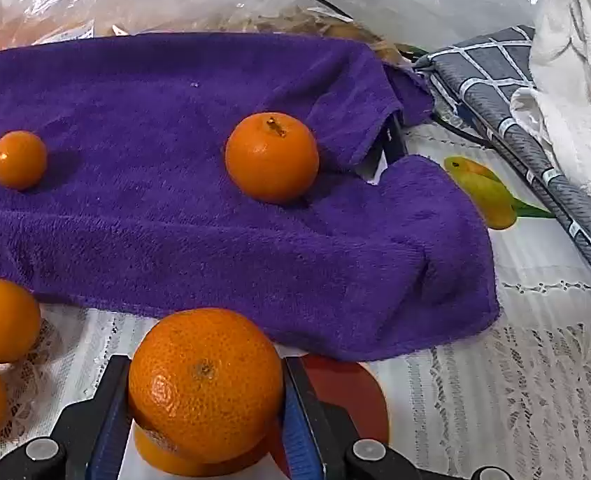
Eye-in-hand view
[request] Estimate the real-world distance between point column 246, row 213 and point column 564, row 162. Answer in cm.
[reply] 17.4 cm
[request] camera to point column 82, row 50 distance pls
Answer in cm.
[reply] 28.0 cm
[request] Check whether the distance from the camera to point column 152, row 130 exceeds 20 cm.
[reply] Yes
